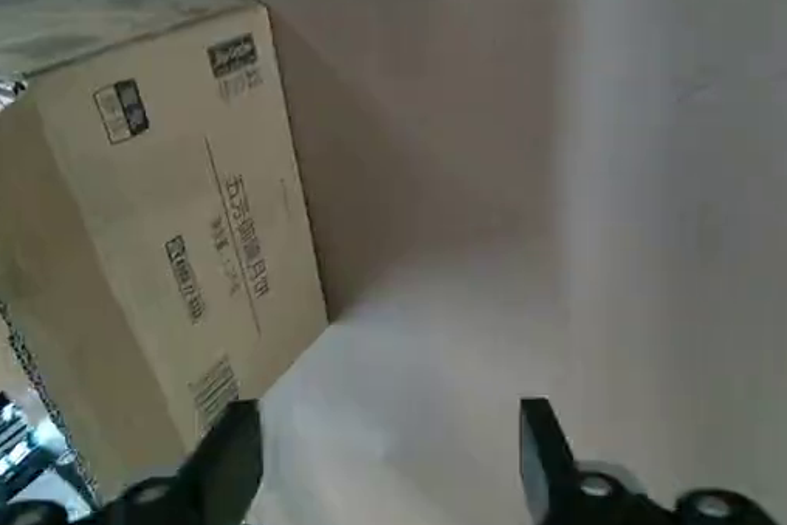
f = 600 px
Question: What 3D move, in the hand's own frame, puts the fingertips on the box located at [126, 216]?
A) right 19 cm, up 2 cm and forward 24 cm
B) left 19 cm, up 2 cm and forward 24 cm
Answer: B) left 19 cm, up 2 cm and forward 24 cm

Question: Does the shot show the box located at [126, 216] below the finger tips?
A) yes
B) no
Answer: B) no

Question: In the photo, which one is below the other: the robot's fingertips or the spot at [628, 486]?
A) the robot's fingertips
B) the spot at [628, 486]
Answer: B) the spot at [628, 486]

